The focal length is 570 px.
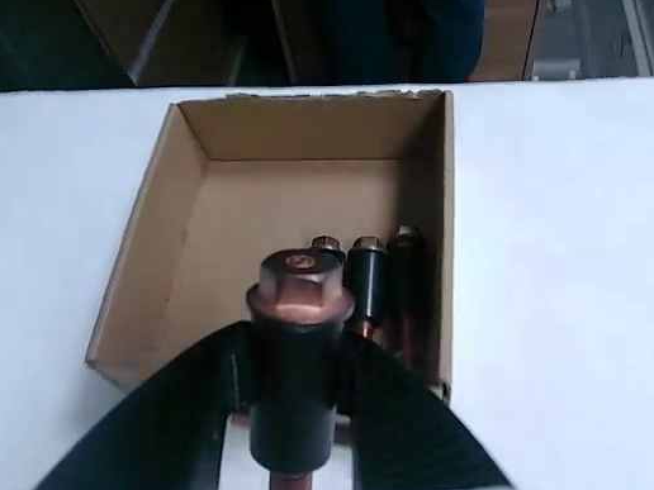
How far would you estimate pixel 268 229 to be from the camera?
12.60 inches

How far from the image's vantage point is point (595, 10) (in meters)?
1.42

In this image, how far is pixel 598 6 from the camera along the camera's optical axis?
4.671 feet

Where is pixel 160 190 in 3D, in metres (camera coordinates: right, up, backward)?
(-0.087, 0.028, -0.297)

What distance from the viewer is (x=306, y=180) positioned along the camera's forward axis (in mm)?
335

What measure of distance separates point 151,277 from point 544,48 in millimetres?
1322

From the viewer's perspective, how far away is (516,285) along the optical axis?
28.1 cm

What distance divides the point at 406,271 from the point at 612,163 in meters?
0.13

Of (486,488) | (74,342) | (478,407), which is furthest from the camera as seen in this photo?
(74,342)

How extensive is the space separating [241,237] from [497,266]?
0.14 m

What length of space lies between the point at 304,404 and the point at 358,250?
0.529 feet

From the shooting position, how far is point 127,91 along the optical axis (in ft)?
1.36

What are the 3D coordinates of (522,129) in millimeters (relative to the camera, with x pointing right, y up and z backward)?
(112, 66, -333)

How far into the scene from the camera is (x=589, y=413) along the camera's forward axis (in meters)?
0.24

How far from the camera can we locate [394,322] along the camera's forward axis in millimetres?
268

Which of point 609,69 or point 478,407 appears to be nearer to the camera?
point 478,407

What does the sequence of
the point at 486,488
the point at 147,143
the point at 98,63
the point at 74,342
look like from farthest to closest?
1. the point at 98,63
2. the point at 147,143
3. the point at 74,342
4. the point at 486,488

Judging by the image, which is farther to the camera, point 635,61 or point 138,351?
point 635,61

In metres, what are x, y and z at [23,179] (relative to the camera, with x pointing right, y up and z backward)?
(-0.202, 0.044, -0.379)

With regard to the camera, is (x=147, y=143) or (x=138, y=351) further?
(x=147, y=143)

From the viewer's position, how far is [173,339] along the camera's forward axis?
29.1 cm

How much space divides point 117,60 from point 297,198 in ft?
2.83

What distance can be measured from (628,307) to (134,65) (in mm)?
1041
